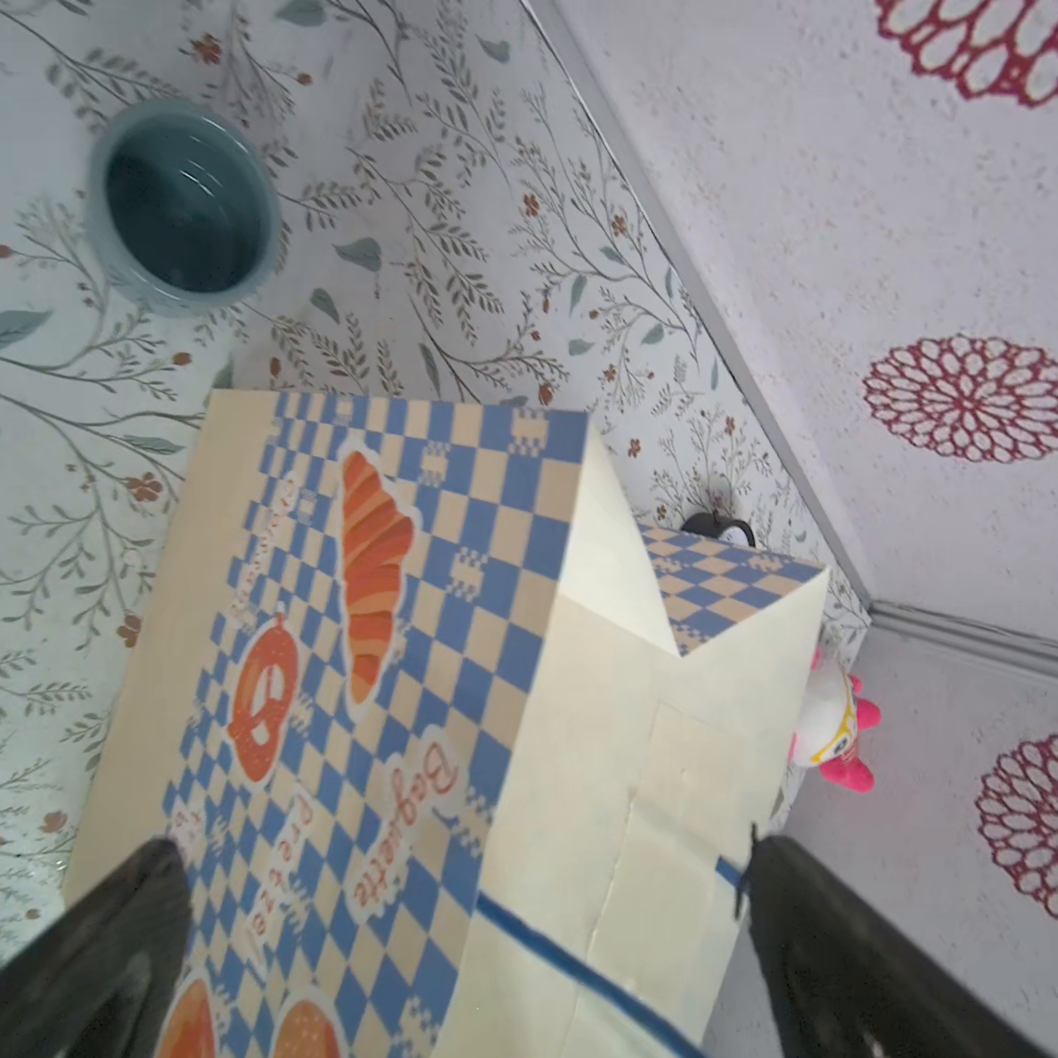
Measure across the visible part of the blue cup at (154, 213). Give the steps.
Actual size: about 7.9 cm
Endpoints: (88, 238), (266, 173)
Apparent size = sqrt((266 - 88)^2 + (238 - 173)^2) = 189 px
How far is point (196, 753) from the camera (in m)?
0.247
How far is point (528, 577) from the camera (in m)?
0.136
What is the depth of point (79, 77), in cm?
28.6
